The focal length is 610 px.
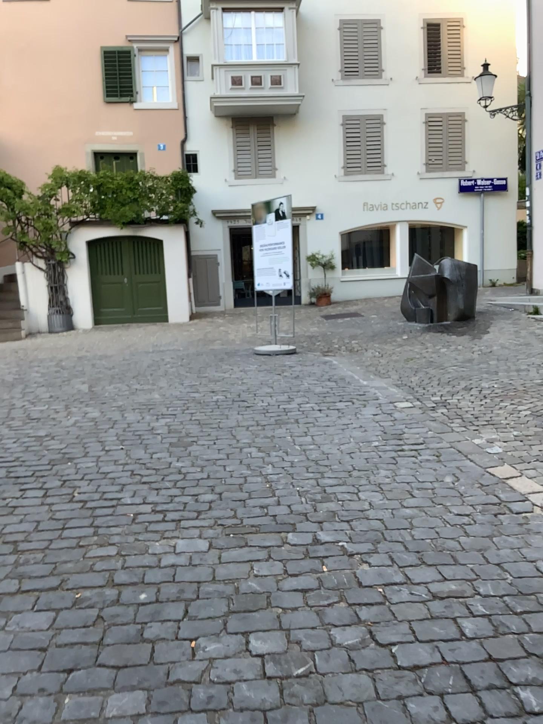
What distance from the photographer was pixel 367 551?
269 centimetres

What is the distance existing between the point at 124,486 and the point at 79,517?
458 millimetres

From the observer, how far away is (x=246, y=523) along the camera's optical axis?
9.93 feet

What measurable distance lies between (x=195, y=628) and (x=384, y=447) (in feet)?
7.54

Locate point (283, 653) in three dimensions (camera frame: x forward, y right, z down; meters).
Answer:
(2.01, 0.04, 0.99)

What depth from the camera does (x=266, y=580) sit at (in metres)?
2.48

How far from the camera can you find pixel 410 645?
6.72 ft

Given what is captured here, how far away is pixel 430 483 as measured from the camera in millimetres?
3463

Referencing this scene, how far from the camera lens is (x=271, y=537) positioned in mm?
2861

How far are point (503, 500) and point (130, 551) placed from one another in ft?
6.29

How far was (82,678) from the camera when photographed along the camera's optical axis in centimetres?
191

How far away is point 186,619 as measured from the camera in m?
2.22

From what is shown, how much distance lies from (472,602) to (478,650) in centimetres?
30

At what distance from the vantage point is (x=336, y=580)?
2465 millimetres

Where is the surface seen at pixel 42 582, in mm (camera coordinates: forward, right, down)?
(2510, -943, 946)

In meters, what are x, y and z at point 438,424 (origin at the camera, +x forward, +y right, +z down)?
(4.67, 1.29, 0.54)
